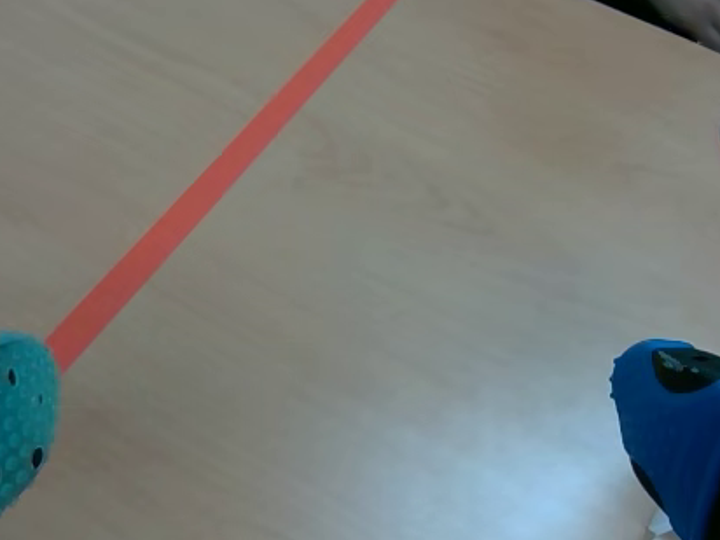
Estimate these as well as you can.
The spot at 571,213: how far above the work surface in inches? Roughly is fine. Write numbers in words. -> Zero inches
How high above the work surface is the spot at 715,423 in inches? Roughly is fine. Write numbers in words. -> Ten inches
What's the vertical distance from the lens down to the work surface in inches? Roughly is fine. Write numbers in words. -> Thirteen inches
